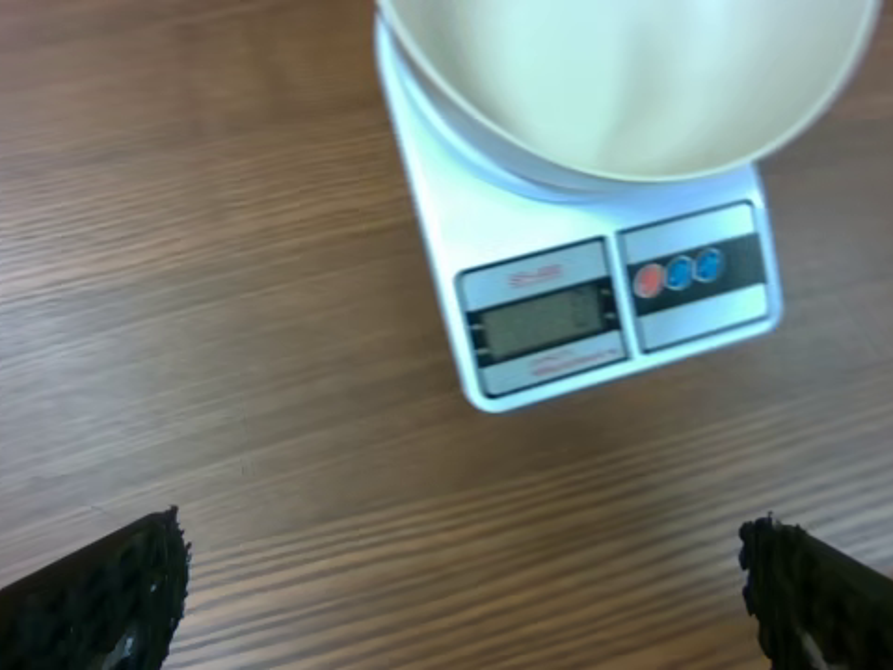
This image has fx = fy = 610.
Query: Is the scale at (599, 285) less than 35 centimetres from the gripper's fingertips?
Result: Yes
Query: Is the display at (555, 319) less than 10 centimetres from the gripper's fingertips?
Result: No
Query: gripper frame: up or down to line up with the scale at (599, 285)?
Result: Down
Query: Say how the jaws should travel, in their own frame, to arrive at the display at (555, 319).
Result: Right 3.3 centimetres, then down 3.4 centimetres, then forward 16.4 centimetres
